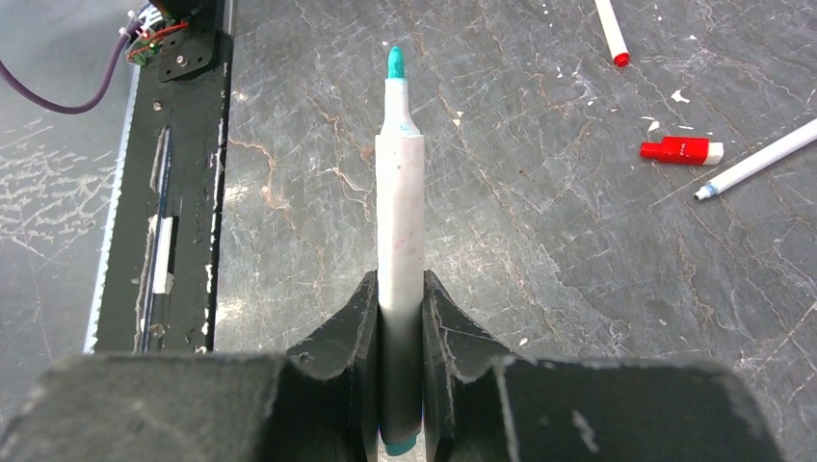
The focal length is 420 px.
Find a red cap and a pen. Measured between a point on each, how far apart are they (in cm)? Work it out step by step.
Red cap: pixel (679, 149), depth ~ 23.9 cm
Pen: pixel (398, 141), depth ~ 10.0 cm
Offset across the image ~ 16.2 cm
Depth offset = 23.9 - 10.0 = 13.9 cm
Total distance = sqrt(offset across the image**2 + depth offset**2) = sqrt(16.2**2 + 13.9**2) = 21.3 cm
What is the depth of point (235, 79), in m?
0.405
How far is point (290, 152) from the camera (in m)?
0.351
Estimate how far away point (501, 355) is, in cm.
7.7
